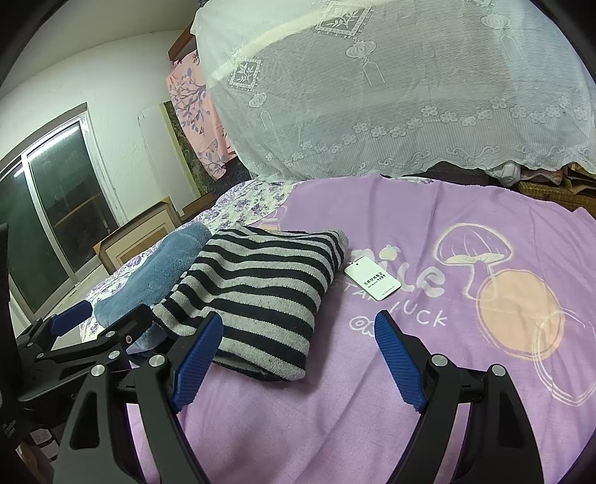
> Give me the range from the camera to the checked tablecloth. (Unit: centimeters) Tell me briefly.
I don't see the checked tablecloth anywhere in the frame.
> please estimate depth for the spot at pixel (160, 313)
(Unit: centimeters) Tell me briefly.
In this image, the depth of the spot at pixel (160, 313) is roughly 21.8 centimetres.
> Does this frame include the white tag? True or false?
true
